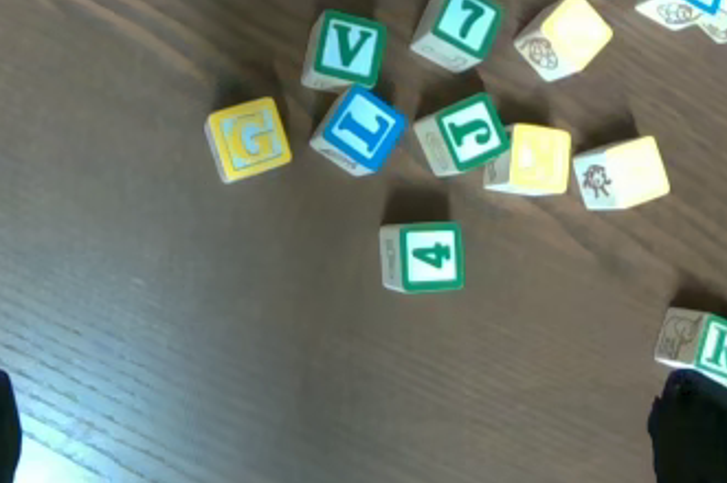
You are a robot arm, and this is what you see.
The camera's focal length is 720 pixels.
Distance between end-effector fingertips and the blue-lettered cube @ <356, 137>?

23.1 centimetres

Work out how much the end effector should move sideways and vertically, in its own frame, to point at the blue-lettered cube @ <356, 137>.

right by 1.2 centimetres and down by 6.1 centimetres

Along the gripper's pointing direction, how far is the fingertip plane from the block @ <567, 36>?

27.1 centimetres

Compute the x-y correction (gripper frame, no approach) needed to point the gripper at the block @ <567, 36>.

right by 11.7 centimetres and down by 2.8 centimetres

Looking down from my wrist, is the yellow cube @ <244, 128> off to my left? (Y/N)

Y

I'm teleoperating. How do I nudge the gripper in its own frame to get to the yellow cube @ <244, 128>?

left by 3.7 centimetres, down by 5.3 centimetres and forward by 21.4 centimetres

